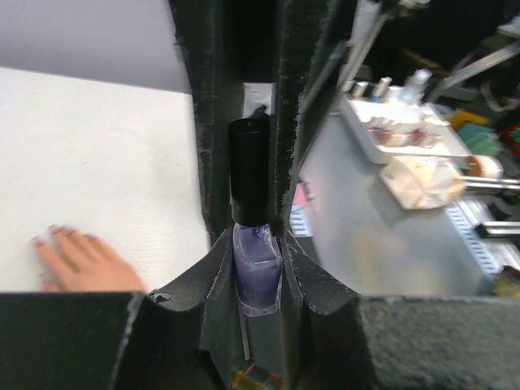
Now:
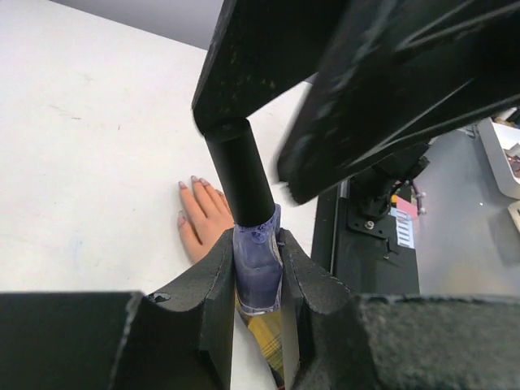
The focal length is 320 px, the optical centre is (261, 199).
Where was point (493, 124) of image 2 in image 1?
[349, 102]
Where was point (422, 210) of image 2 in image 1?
[311, 195]
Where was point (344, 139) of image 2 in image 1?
moved
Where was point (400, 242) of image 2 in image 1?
[297, 234]
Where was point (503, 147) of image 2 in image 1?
[362, 121]
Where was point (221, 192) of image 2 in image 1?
[92, 235]
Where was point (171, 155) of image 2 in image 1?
[14, 208]
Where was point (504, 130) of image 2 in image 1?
[359, 105]
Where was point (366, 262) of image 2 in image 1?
hidden
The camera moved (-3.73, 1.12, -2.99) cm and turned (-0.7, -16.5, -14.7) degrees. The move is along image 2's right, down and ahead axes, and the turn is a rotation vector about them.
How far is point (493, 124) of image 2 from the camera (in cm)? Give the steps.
In image 1: (349, 102)
Lens distortion: small
Without the rotation = (349, 102) rotated by (0.7, 16.5, 14.7) degrees = (487, 125)
Disparity in x = 487 - 493 = -6 px, too small to triangulate
Depth by eye: about 68.0 cm
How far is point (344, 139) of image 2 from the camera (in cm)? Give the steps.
In image 1: it moved, so can't triangulate
Depth by eye: about 6.8 cm
